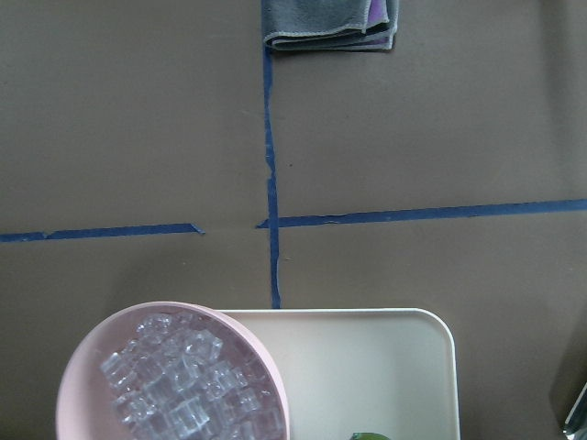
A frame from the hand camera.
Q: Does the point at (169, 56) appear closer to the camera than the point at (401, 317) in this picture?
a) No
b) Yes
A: a
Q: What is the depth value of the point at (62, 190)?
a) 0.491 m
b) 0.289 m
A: a
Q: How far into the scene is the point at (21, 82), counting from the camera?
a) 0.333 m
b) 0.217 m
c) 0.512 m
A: c
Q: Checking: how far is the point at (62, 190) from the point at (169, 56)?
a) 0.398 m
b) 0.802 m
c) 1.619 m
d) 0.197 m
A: d
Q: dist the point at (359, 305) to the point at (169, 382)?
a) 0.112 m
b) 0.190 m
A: b
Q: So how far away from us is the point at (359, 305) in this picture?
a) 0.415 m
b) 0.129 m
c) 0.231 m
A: a
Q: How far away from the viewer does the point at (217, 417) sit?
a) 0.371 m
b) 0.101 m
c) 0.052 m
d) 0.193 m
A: a
